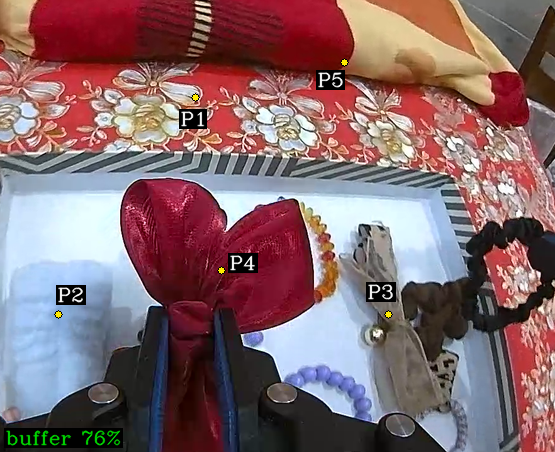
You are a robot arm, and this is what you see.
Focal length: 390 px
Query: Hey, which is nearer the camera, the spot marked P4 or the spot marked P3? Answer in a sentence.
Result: The spot marked P4 is closer to the camera.
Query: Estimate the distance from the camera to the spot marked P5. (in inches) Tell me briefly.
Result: 13.3 in or so.
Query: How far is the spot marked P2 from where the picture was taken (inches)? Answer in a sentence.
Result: I'd estimate 5.6 in.
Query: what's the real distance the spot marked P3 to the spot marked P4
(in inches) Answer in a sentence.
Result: They're about 5.8 in apart.
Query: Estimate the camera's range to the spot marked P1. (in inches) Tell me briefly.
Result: 11.2 in.
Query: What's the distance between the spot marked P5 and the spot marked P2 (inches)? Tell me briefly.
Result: About 12.4 in.
